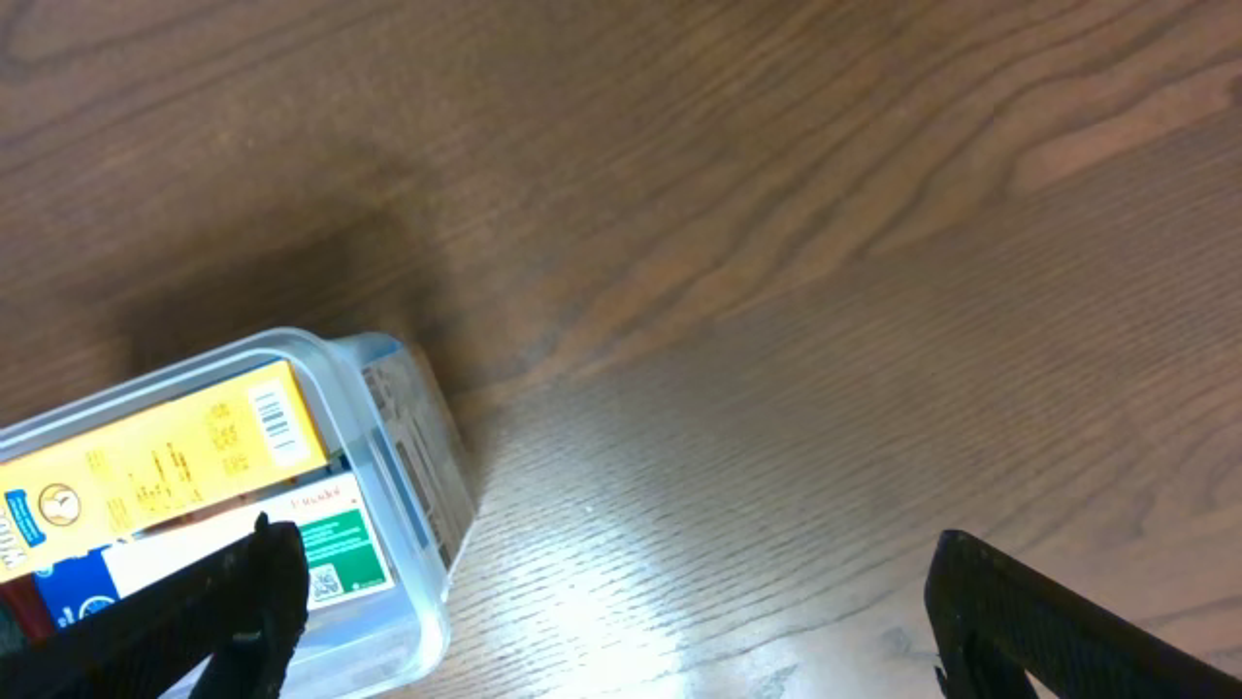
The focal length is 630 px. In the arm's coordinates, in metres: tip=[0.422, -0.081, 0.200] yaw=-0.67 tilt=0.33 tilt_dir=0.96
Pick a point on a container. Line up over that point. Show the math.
Container: at (373, 643)
Going straight down, the gripper lands at: (626, 376)
Offset right in the picture ≈ -0.102 m
Offset up in the picture ≈ -0.102 m
Picture right, in the arm's axes = (cos(yaw), sin(yaw)) = (cos(-0.67), sin(-0.67)) = (0.784, -0.621)
Picture up, in the arm's axes = (-sin(yaw), cos(yaw)) = (0.621, 0.784)
Move = offset right · picture right + offset up · picture up = -0.102 · (0.784, -0.621) + (-0.102) · (0.621, 0.784) = (-0.143, -0.017) m
Target = tip + move = (0.422, -0.081) + (-0.143, -0.017) = (0.279, -0.098) m
Length of the move = √((-0.143)² + (-0.017)²) = 0.144 m
Already lined up (within 0.02 m)? 0.144 ≥ 0.02, so no
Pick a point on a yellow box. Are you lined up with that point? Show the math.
Yellow box: at (226, 439)
Going straight down, the gripper lands at: (626, 376)
Offset right in the picture ≈ -0.139 m
Offset up in the picture ≈ -0.011 m
Picture right, in the arm's axes = (cos(yaw), sin(yaw)) = (cos(-0.67), sin(-0.67)) = (0.784, -0.621)
Picture up, in the arm's axes = (-sin(yaw), cos(yaw)) = (0.621, 0.784)
Move = offset right · picture right + offset up · picture up = -0.139 · (0.784, -0.621) + (-0.011) · (0.621, 0.784) = (-0.116, 0.078) m
Target = tip + move = (0.422, -0.081) + (-0.116, 0.078) = (0.306, -0.003) m
Length of the move = √((-0.116)² + 0.078²) = 0.140 m
Lined up (within 0.02 m)? 0.140 ≥ 0.02, so no
